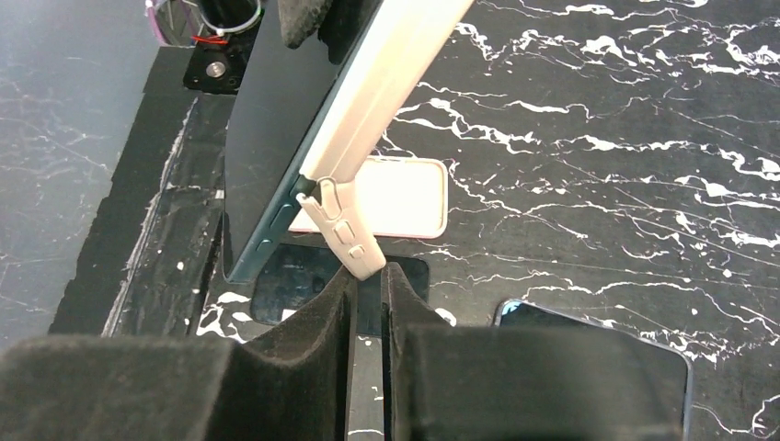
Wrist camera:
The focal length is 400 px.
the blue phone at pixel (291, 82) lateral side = left
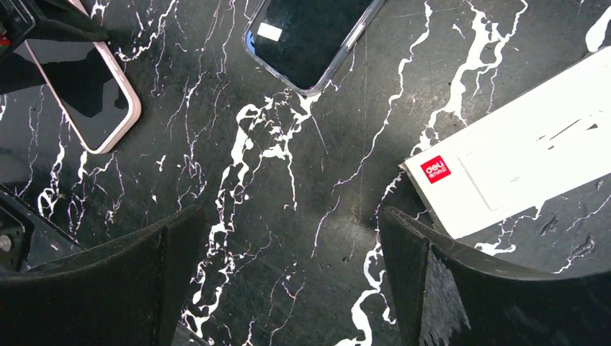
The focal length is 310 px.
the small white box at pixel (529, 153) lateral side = right
